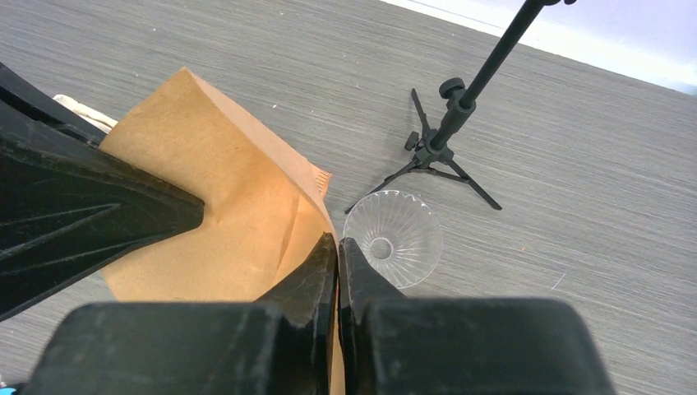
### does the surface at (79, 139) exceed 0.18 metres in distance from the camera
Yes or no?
No.

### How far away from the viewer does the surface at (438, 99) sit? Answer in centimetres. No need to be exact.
Around 47 centimetres.

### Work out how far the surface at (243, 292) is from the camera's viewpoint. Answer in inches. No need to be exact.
Around 6 inches.

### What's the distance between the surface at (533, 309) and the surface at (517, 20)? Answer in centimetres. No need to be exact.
Around 23 centimetres.

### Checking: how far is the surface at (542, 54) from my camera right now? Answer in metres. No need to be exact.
Around 0.50 metres.

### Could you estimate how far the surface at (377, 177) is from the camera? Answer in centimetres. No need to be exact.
Around 44 centimetres.

